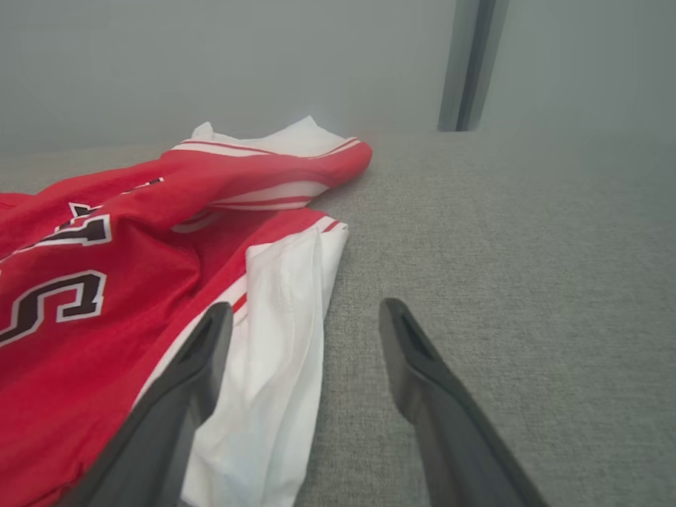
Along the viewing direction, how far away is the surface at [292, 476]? Around 11.6 centimeters.
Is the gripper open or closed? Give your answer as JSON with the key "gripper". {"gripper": "open"}
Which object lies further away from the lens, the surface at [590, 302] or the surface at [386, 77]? The surface at [386, 77] is more distant.
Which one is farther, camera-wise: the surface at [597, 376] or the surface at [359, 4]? The surface at [359, 4] is farther.
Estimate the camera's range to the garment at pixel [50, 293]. It's 13.7 centimeters away.
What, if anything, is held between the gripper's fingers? Nothing
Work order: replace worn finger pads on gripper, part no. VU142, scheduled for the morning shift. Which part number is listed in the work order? VU142
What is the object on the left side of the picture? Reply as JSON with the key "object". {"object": "red jersey with white trim"}
